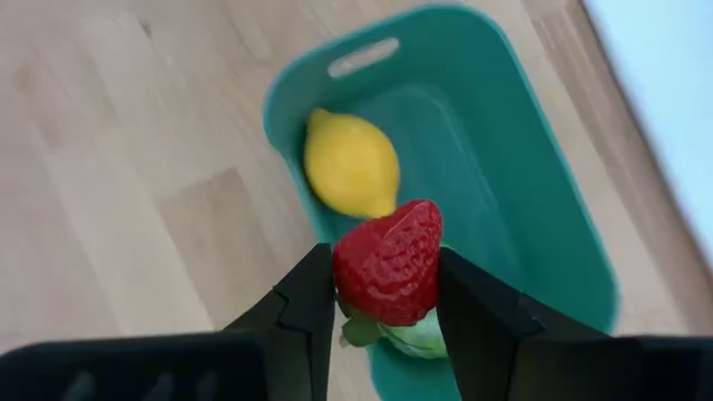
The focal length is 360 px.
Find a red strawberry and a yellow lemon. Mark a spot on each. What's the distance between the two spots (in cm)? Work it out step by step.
Red strawberry: pixel (384, 257), depth ≈ 9.2 cm
Yellow lemon: pixel (350, 154), depth ≈ 15.7 cm
Difference across the image ≈ 3.7 cm
Depth difference = 15.7 − 9.2 = 6.5 cm
Distance = √(difference across the image² + depth difference²) = √(3.7² + 6.5²) = 7.5 cm
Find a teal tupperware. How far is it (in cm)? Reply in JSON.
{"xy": [443, 94], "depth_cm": 19.1}
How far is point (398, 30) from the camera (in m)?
0.148
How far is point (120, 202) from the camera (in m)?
0.196
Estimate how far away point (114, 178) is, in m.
0.196
